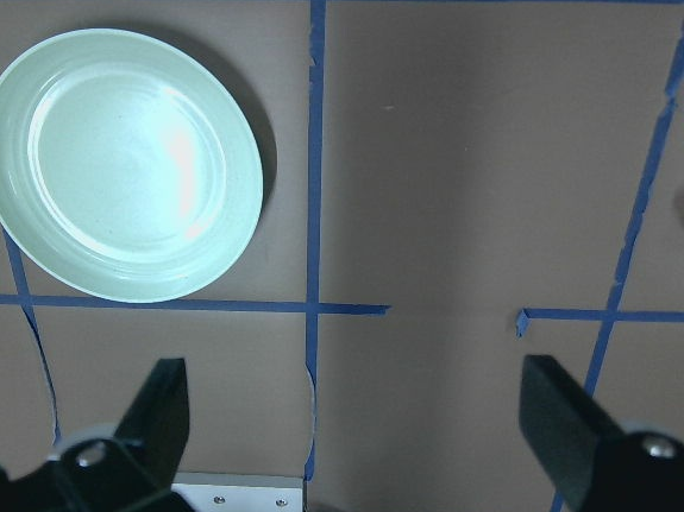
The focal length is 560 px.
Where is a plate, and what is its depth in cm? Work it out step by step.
Position in the image: (119, 159)
Opposite edges: (15, 60), (225, 270)
Size in the image = sqrt((225 - 15)^2 + (270 - 60)^2) = 297 px
Actual size ≈ 19.5 cm
Depth = focal length * actual size / size in the image = 560 * 19.5 / 297 = 36.8 cm
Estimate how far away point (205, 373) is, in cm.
48.2
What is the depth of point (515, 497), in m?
0.53
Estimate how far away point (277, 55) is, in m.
0.37
